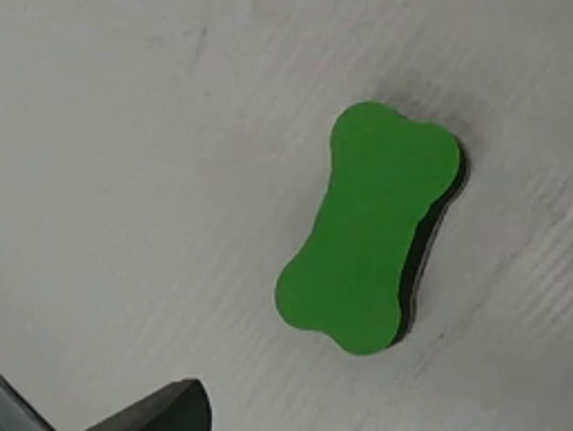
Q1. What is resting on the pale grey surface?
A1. a green bone-shaped eraser

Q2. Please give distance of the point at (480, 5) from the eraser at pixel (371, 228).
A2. 7.8 cm

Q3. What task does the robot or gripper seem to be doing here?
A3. It seems to be approaching a green bone-shaped eraser, perhaps to pick it up.

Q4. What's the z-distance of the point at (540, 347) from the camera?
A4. 25.4 cm

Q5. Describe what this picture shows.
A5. A green bone-shaped eraser with a dark underside lies on a smudged light grey surface, with part of a dark gripper visible at the lower left.

